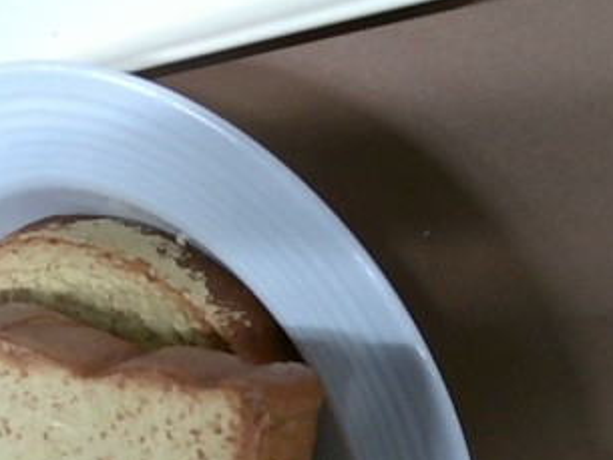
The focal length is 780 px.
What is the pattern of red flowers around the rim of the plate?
There are no red flowers on the rim, which is plain apart from fine concentric ridges.
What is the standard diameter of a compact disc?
A standard compact disc is 120 millimetres in diameter.
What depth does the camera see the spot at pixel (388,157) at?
Around 18.4 cm
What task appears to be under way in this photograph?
No task is clearly under way, although the camera may be inspecting the food or preparing for it to be picked up.
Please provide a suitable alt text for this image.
Pieces of bread or cake with browned crusts rest on a ridged plate upon a brown surface.
